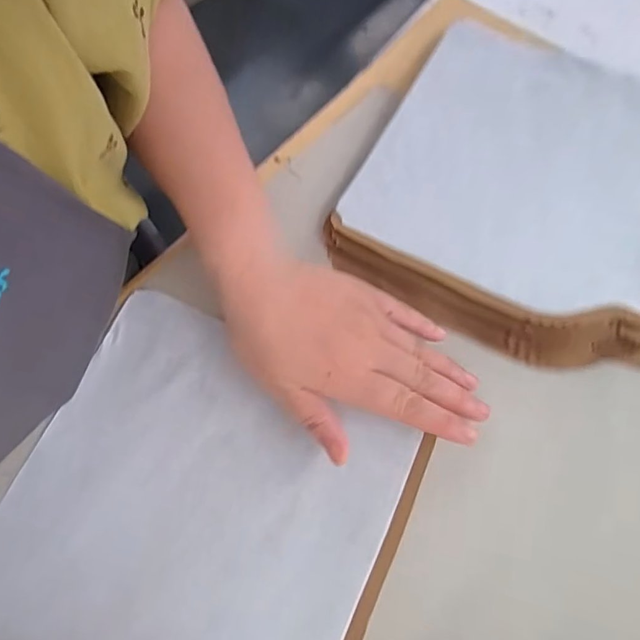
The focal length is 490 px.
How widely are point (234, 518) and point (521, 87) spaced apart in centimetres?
39.0

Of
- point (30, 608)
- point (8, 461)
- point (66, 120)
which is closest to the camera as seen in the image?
point (66, 120)

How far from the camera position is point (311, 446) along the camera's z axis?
0.993 feet

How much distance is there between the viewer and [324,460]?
0.988 ft

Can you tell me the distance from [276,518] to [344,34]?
160.1 centimetres

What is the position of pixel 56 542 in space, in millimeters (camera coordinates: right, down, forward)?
(-154, 130, 267)

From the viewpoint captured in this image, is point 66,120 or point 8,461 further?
point 8,461

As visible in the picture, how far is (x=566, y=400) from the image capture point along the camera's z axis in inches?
13.48

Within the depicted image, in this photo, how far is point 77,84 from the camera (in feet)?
0.63

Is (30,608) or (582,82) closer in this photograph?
(30,608)

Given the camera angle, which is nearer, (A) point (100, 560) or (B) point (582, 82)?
(A) point (100, 560)

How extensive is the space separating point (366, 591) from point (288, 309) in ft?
0.54

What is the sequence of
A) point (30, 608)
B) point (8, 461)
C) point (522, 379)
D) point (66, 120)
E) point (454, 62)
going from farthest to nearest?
point (454, 62), point (522, 379), point (8, 461), point (30, 608), point (66, 120)

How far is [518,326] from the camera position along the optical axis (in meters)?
0.34

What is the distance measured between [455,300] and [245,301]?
148 millimetres

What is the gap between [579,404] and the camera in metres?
0.34

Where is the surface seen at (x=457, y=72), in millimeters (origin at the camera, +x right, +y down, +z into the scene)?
(104, -193, 406)

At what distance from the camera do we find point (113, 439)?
29.0 centimetres

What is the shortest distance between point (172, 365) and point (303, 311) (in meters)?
0.10

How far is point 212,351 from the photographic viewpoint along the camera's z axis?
1.026 ft

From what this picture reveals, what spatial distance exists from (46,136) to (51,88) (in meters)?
0.02

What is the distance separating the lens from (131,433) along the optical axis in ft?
0.96

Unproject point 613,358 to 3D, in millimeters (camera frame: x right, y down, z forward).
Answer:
(190, 26, 353)
